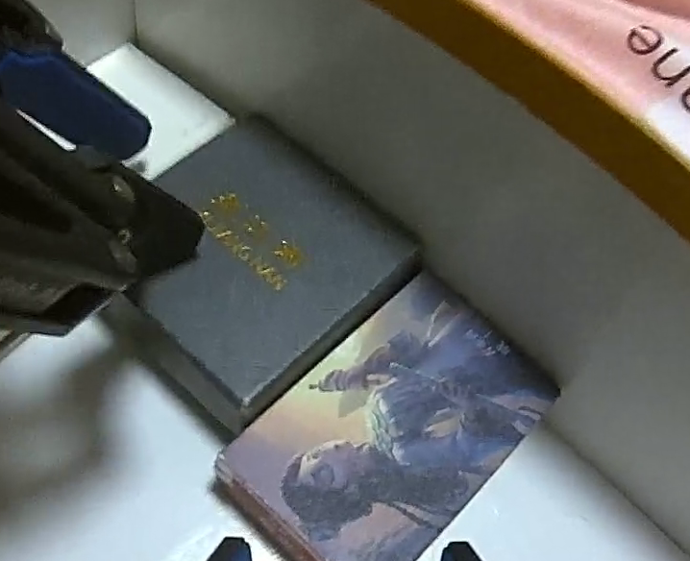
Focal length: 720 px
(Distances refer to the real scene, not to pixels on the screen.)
dist point (476, 266) to point (145, 106)?
roughly 0.119 metres
Tell me the distance between the camera and point (476, 266).
roughly 0.200 metres
Depth of point (146, 503) from the viewer?
roughly 0.192 metres
Say how far point (83, 534) is from point (557, 465).
roughly 0.145 metres
Of point (12, 237) and point (497, 537), is the latter farther from the camera?
yes
Work out how far point (83, 534) is from the camera's viewpoint.
roughly 0.185 metres
